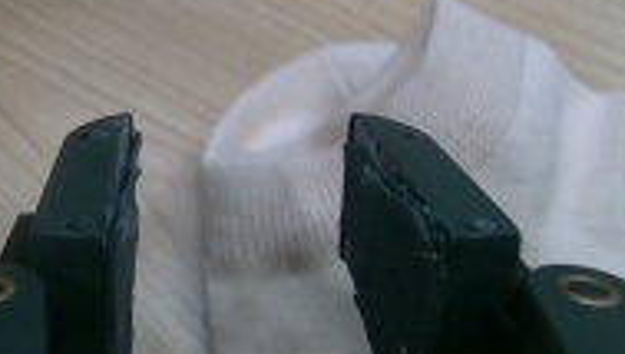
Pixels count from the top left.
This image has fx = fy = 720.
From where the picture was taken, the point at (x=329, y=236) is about 128 millimetres away.
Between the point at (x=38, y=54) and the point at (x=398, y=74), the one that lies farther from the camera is the point at (x=38, y=54).
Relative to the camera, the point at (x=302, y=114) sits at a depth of 135 millimetres.
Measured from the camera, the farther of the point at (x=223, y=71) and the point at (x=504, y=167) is the point at (x=223, y=71).
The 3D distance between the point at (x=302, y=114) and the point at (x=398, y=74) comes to 19 millimetres.
